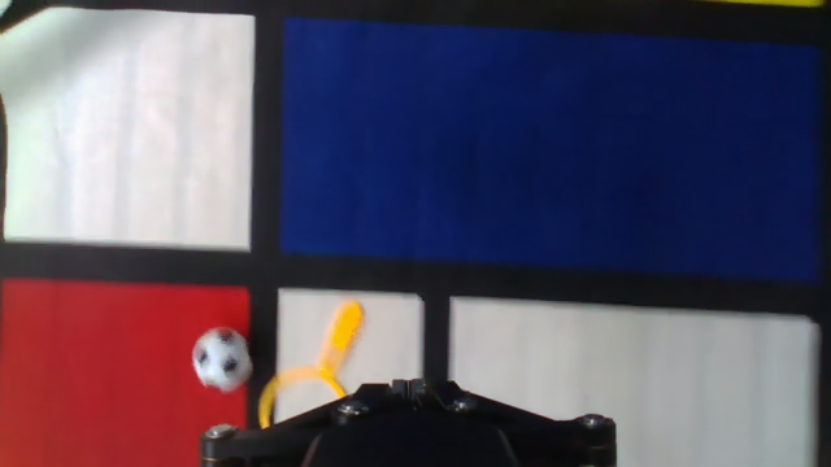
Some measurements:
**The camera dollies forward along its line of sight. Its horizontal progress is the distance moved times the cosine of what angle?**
~89 deg

